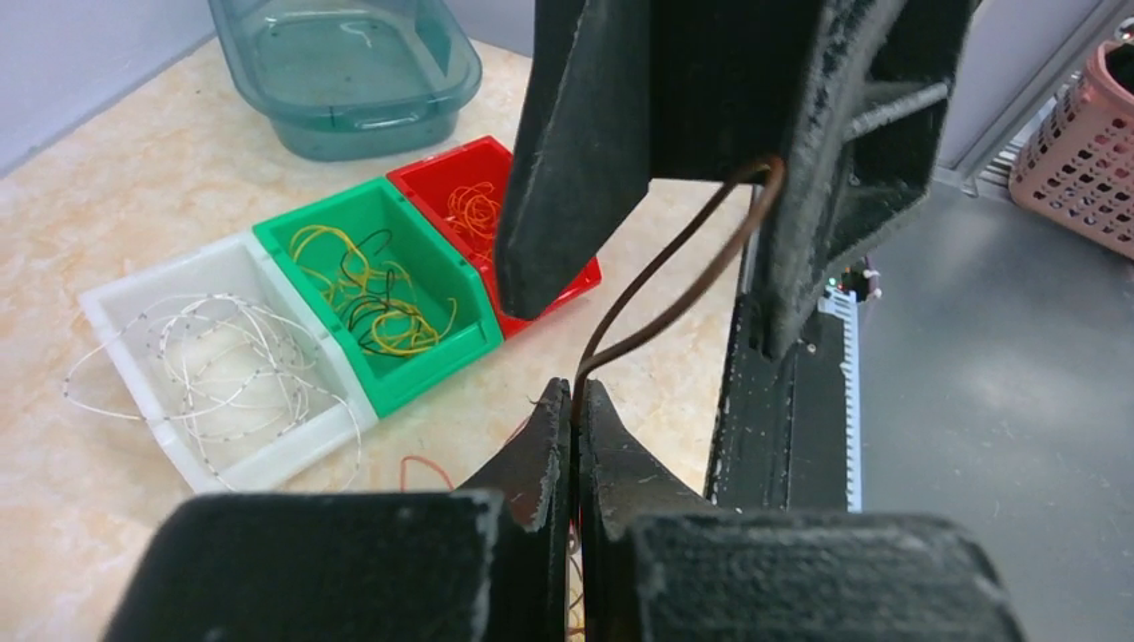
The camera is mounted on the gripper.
(1) If you pull the green plastic bin @ (364,210) toward the centre of the photo, on which side of it are you, right or left?
Solution: Right
(2) Where should a robot be, left or right of the green plastic bin @ (364,210), to pull it away from the side edge of the picture it's nearest?
Solution: Right
